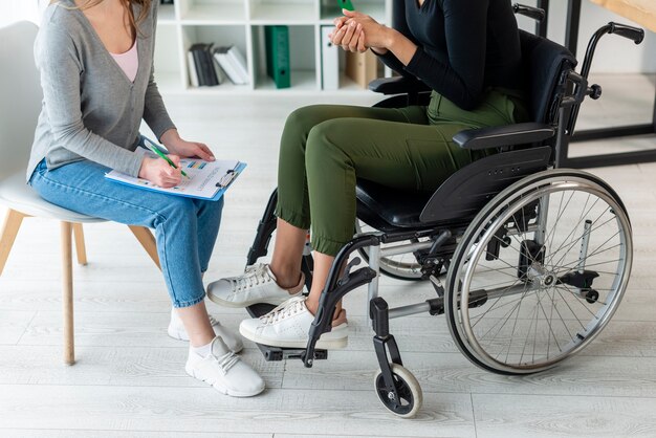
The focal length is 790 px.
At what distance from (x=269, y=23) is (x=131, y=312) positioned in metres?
2.03

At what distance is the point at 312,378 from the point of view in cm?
180

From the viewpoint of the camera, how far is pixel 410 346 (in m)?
1.91

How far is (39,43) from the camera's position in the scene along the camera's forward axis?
5.20 ft

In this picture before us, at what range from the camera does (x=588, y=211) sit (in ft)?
8.36

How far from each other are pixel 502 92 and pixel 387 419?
743 mm

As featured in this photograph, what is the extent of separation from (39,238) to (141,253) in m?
0.36

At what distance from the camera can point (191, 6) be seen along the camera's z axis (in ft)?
12.9

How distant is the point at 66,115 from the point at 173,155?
0.25 metres

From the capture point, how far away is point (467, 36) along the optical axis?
1.60 metres

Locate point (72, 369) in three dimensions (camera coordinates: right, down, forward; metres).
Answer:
(-0.60, 0.35, 1.84)

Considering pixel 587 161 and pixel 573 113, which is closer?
pixel 573 113

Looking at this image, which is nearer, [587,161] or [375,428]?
[375,428]

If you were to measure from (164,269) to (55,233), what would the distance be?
960 millimetres

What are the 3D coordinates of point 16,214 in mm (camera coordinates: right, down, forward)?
(-742, -11, 1873)

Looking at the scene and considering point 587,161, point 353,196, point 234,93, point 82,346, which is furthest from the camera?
point 234,93

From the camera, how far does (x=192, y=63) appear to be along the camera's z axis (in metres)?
3.84

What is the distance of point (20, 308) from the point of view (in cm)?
208

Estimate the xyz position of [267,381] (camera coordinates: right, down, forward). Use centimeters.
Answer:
(-14, 37, 179)

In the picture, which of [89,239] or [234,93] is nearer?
[89,239]

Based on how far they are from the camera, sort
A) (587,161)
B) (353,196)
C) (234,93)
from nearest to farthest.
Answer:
(353,196)
(587,161)
(234,93)

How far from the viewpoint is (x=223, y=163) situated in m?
1.82

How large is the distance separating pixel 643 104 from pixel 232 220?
6.71 feet
